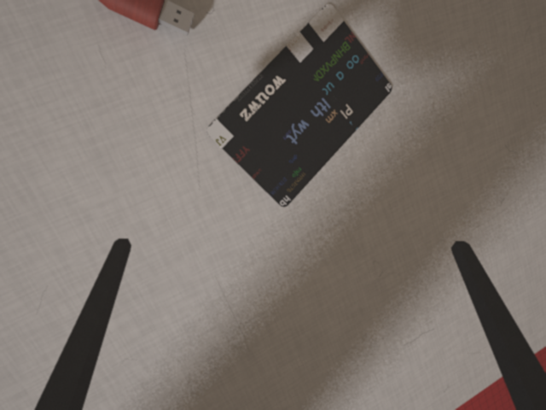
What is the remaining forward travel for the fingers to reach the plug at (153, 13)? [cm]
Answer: 8.0 cm
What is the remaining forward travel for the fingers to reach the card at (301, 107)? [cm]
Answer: 8.2 cm
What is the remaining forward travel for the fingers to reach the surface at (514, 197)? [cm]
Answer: 8.3 cm
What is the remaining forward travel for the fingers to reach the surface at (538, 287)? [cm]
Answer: 4.9 cm
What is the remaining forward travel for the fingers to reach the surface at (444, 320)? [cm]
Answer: 2.4 cm
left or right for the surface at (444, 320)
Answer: right
